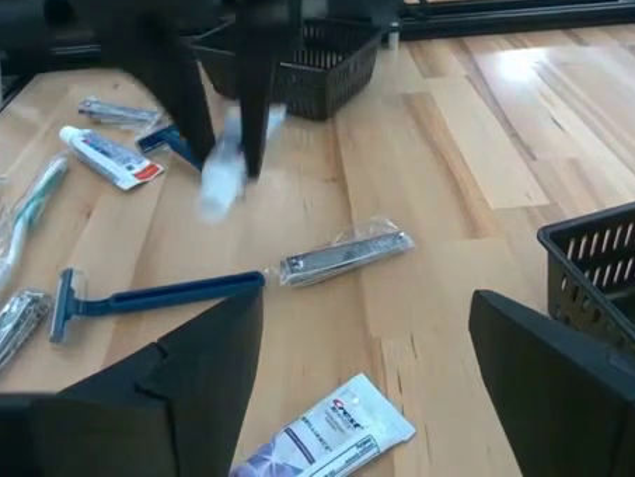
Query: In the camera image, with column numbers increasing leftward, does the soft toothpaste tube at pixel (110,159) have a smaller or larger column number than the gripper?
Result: larger
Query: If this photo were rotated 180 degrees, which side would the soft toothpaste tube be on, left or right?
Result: right
